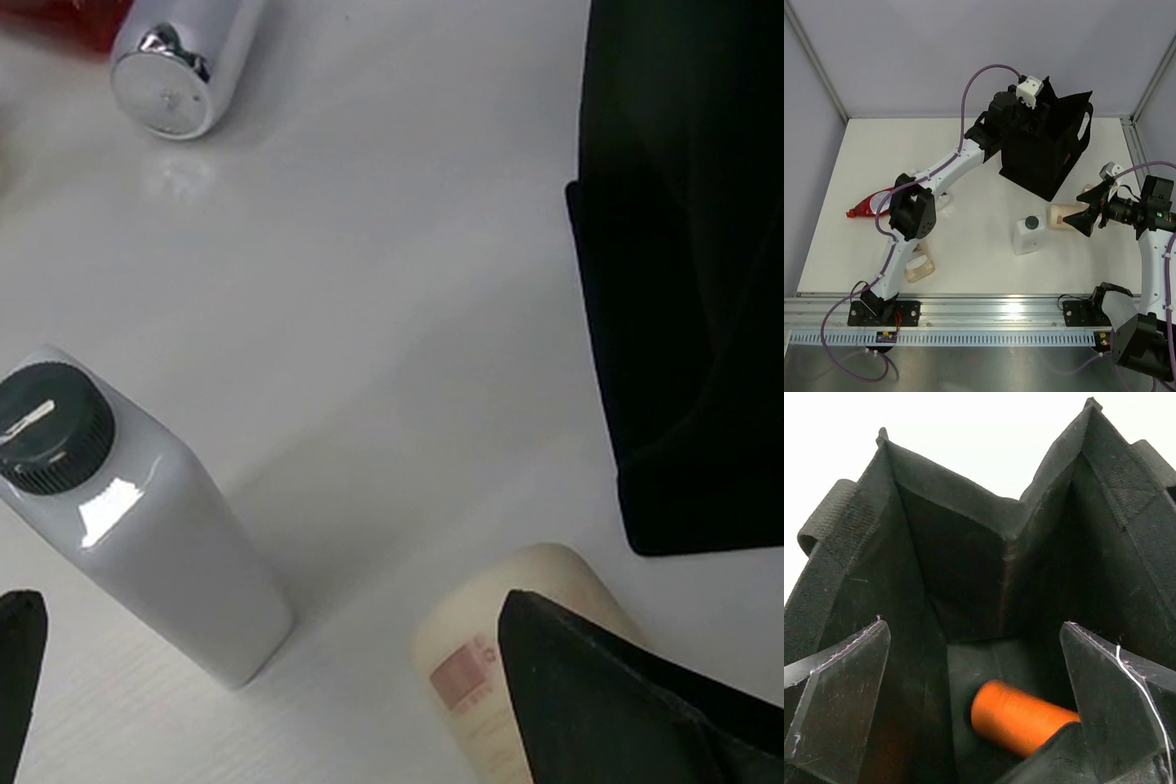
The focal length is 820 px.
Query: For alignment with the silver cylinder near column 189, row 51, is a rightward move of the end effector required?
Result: Nope
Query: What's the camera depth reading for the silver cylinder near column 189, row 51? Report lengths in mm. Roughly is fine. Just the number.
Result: 458
